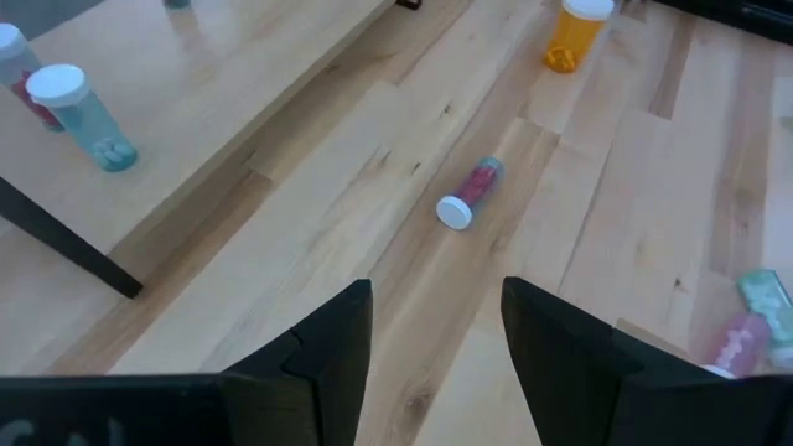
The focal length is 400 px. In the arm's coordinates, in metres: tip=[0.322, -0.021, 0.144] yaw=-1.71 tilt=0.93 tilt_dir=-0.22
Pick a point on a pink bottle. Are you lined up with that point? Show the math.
Pink bottle: at (741, 345)
Going straight down, the gripper lands at: (390, 400)
Gap right in the image ≈ 0.231 m
Gap up in the image ≈ 0.034 m
Image right, in the arm's axes = (cos(yaw), sin(yaw)) = (cos(-1.71), sin(-1.71)) = (-0.139, -0.990)
Image up, in the arm's axes = (-sin(yaw), cos(yaw)) = (0.990, -0.139)
Move = gap right · image right + gap up · image up = 0.231 · (-0.139, -0.990) + 0.034 · (0.990, -0.139) = (0.002, -0.233) m
New position = tip + move = (0.322, -0.021) + (0.002, -0.233) = (0.324, -0.254) m
Length of the move = √(0.002² + (-0.233)²) = 0.233 m
Lined up (within 0.02 m)? 0.233 ≥ 0.02, so no
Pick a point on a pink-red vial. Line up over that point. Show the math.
Pink-red vial: at (459, 205)
Going straight down, the gripper lands at: (390, 400)
Gap right in the image ≈ 0.045 m
Gap up in the image ≈ 0.126 m
Image right, in the arm's axes = (cos(yaw), sin(yaw)) = (cos(-1.71), sin(-1.71)) = (-0.139, -0.990)
Image up, in the arm's axes = (-sin(yaw), cos(yaw)) = (0.990, -0.139)
Move = gap right · image right + gap up · image up = 0.045 · (-0.139, -0.990) + 0.126 · (0.990, -0.139) = (0.118, -0.062) m
New position = tip + move = (0.322, -0.021) + (0.118, -0.062) = (0.440, -0.083) m
Length of the move = √(0.118² + (-0.062)²) = 0.133 m
Lined up already (within 0.02 m)? 0.133 ≥ 0.02, so no
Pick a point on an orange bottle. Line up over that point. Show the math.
Orange bottle: at (582, 24)
Going straight down, the gripper lands at: (390, 400)
Gap right in the image ≈ 0.170 m
Gap up in the image ≈ 0.316 m
Image right, in the arm's axes = (cos(yaw), sin(yaw)) = (cos(-1.71), sin(-1.71)) = (-0.139, -0.990)
Image up, in the arm's axes = (-sin(yaw), cos(yaw)) = (0.990, -0.139)
Move = gap right · image right + gap up · image up = 0.170 · (-0.139, -0.990) + 0.316 · (0.990, -0.139) = (0.289, -0.212) m
New position = tip + move = (0.322, -0.021) + (0.289, -0.212) = (0.611, -0.233) m
Length of the move = √(0.289² + (-0.212)²) = 0.358 m
Lined up already (within 0.02 m)? 0.358 ≥ 0.02, so no
